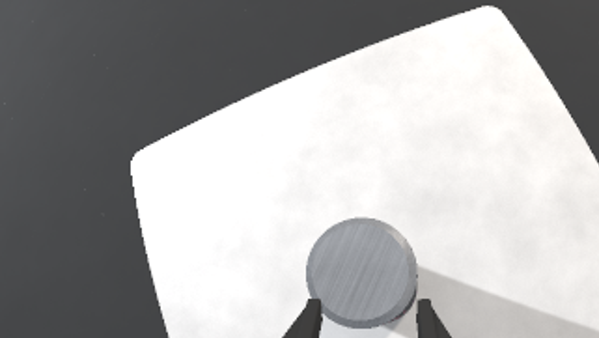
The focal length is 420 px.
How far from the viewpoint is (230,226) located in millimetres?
360

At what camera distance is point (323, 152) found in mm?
360

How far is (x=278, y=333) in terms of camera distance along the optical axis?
1.046 feet

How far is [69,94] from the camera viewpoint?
480mm

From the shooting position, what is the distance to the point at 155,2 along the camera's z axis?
49.0 centimetres

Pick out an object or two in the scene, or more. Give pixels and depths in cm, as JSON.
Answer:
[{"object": "can", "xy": [362, 273], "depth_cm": 18.7}]

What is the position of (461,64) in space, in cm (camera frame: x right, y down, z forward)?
(14.4, -9.6, 35.4)

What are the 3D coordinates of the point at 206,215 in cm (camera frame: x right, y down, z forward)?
(-8.4, 4.0, 37.0)

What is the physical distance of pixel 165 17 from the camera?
474 millimetres

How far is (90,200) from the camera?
0.414 m

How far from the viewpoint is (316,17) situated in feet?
1.355
